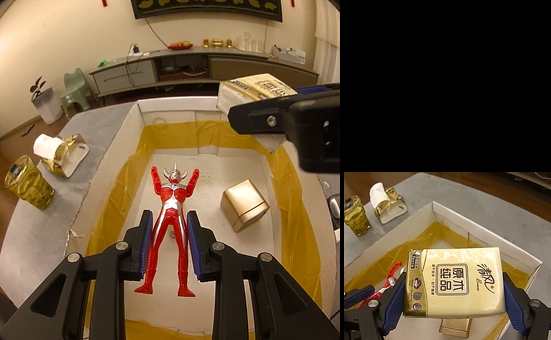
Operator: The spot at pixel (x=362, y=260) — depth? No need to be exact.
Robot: 0.21 metres.
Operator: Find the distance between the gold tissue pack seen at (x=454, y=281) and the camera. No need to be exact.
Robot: 0.10 metres.
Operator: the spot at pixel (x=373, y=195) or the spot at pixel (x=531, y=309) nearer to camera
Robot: The spot at pixel (x=531, y=309).
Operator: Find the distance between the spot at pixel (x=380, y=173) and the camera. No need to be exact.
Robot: 1.85 metres.
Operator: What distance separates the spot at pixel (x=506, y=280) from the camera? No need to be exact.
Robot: 0.10 metres.
